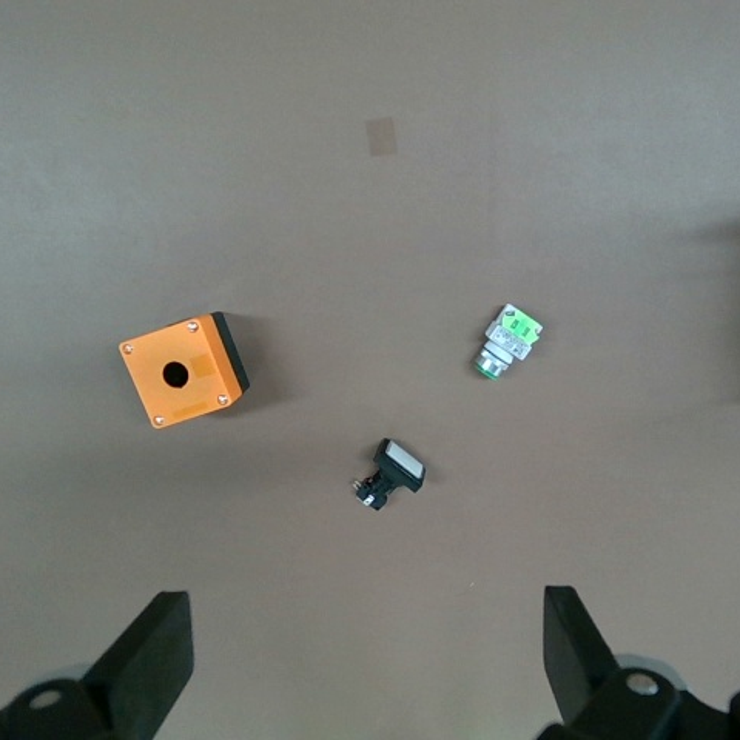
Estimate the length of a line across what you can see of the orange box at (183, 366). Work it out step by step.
Actual span ~ 7.7 cm
Edge pixels: (170, 325), (200, 416)
Span in the image = sqrt((200 - 170)**2 + (416 - 325)**2) = 96 px
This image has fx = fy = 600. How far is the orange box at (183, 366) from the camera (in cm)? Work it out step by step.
Distance = focal length * actual span / span in the image = 600 * 7.7 / 96 = 48.1 cm
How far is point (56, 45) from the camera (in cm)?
48.9
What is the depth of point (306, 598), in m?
0.602
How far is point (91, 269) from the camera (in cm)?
52.8
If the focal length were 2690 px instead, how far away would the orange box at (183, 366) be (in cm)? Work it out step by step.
Distance = focal length * actual span / span in the image = 2690 * 7.7 / 96 = 215.8 cm
